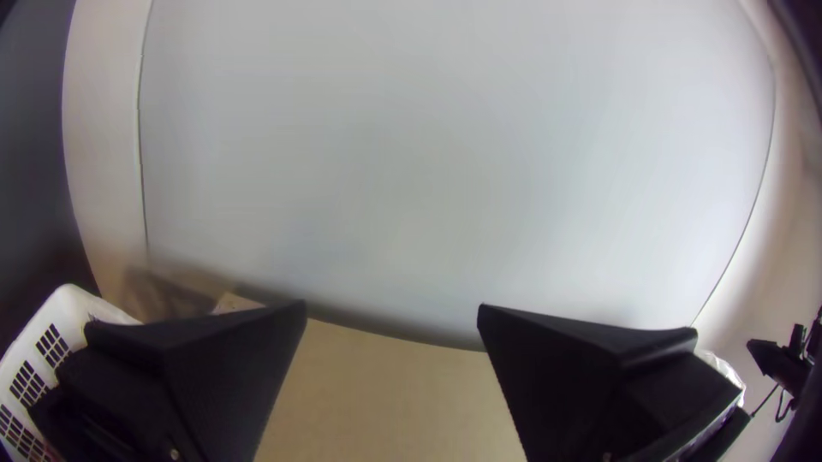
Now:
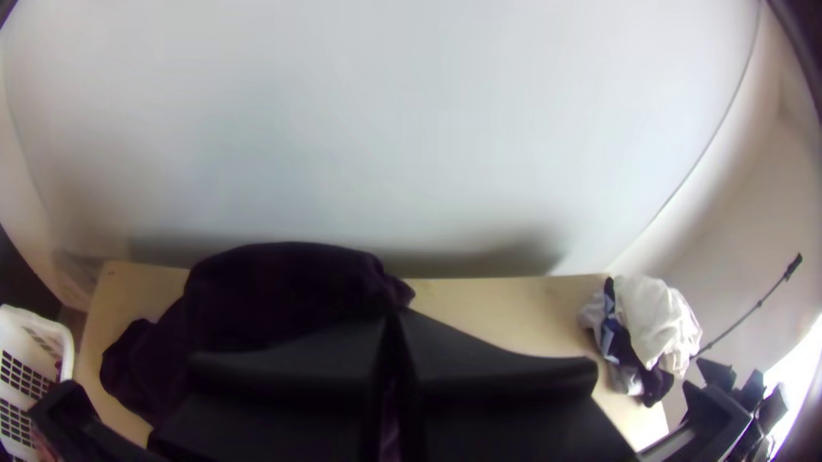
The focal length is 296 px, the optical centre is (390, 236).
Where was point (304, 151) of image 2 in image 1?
[455, 241]
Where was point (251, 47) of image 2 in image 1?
[436, 148]
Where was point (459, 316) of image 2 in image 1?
hidden
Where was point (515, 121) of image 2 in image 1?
[606, 229]
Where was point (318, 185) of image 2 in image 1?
[457, 271]
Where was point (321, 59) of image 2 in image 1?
[486, 170]
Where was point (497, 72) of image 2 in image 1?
[597, 191]
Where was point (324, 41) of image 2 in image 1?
[491, 156]
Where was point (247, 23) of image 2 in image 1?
[437, 128]
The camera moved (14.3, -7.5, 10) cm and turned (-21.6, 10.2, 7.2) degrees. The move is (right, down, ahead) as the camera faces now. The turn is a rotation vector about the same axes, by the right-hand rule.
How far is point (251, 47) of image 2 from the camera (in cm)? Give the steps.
Match in image 1: (436, 148)
Lens distortion: too large to triangulate
Depth by eye ≈ 28.1 cm
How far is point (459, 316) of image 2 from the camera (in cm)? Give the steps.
Match in image 1: hidden, so can't triangulate
Depth by eye ≈ 49.2 cm
